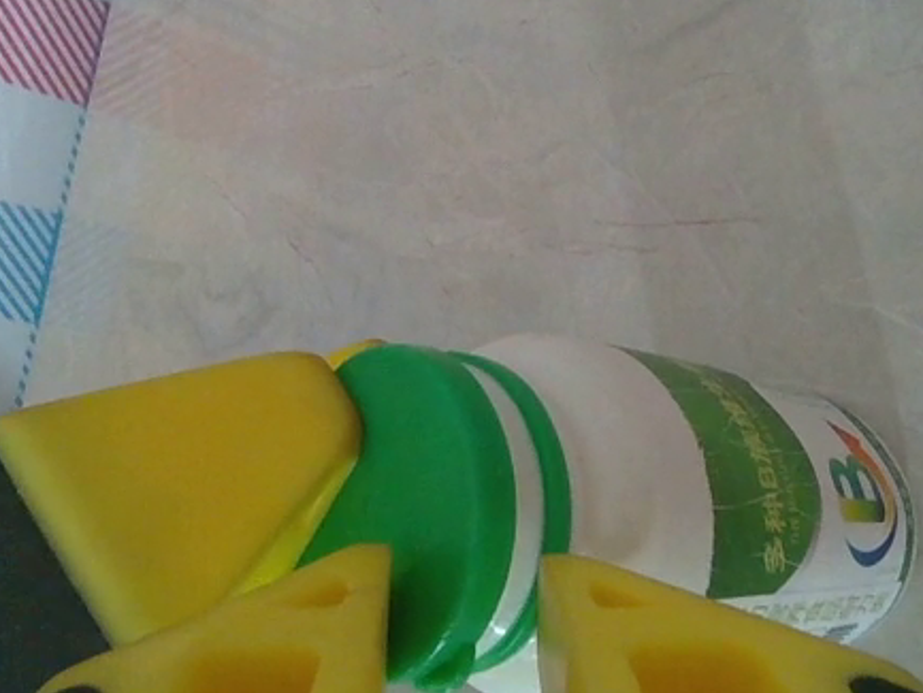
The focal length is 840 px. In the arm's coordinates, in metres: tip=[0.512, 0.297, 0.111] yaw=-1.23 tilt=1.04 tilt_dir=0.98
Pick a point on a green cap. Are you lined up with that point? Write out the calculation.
Green cap: pixel (427, 514)
Spot straight below the gripper: (470, 598)
Error right in the picture ≈ 0.000 m
Error up in the picture ≈ 0.009 m
Picture right, in the arm's axes = (cos(yaw), sin(yaw)) = (cos(-1.23), sin(-1.23)) = (0.334, -0.942)
Picture up, in the arm's axes = (-sin(yaw), cos(yaw)) = (0.942, 0.334)
Move = error right × picture right + error up × picture up = 0.000 × (0.334, -0.942) + 0.009 × (0.942, 0.334) = (0.008, 0.003) m
Goal = tip + move = (0.512, 0.297) + (0.008, 0.003) = (0.520, 0.300) m
Length of the move = √(0.008² + 0.003²) = 0.009 m
Lined up (within 0.02 m)? 0.009 < 0.02, so yes
